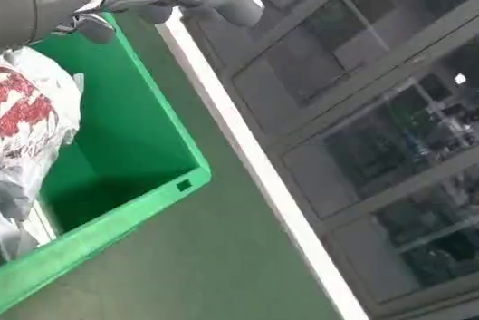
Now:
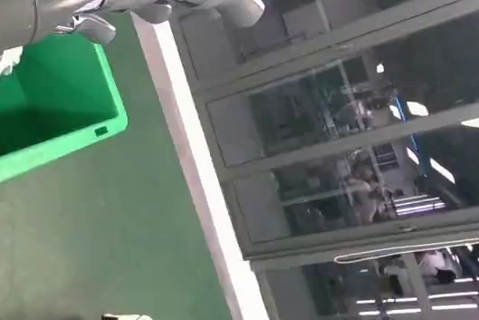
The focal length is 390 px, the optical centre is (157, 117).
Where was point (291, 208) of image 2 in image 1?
[410, 255]
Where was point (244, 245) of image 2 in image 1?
[369, 307]
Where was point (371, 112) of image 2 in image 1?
[470, 126]
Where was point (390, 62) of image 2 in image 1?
[472, 67]
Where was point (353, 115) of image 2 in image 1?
[449, 134]
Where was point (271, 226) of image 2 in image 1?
[392, 280]
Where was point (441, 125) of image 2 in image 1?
out of view
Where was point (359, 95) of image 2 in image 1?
[448, 111]
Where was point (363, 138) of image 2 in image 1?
[470, 156]
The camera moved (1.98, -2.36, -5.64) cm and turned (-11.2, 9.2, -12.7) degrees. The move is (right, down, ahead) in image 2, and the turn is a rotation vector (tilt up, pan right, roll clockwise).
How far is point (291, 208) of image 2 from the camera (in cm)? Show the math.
Match in image 1: (410, 255)
Lens distortion: small
Corrected for the turn = (410, 255) rotated by (11.2, -9.2, 12.7) degrees = (295, 206)
Shift in x = 295 - 291 = 4 px, too small to triangulate
Depth by eye ≈ 269.6 cm
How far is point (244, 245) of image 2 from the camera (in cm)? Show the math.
Match in image 1: (369, 307)
Lens distortion: small
Corrected for the turn = (369, 307) rotated by (11.2, -9.2, 12.7) degrees = (250, 241)
Shift in x = 250 - 244 = 6 px, too small to triangulate
Depth by eye ≈ 282.1 cm
